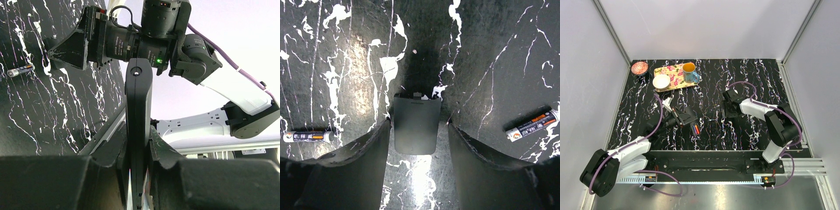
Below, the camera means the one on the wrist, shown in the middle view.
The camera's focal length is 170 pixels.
the flat black cover near (415, 135) grip opening (inches) ... 1.5
depth at the flat black cover near (415, 135) (inches) ... 5.9
